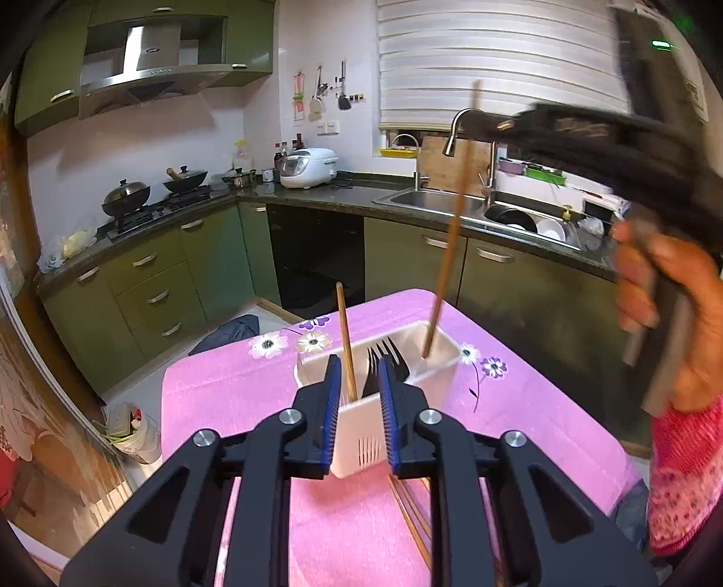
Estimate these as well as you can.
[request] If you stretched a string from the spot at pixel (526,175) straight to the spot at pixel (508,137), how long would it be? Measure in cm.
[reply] 127.2
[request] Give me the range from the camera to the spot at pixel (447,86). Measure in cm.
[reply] 108.9
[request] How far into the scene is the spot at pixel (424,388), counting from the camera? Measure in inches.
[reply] 8.9
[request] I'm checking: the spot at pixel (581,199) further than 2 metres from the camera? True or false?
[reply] False.
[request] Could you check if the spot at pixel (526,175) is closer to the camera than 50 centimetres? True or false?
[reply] False.
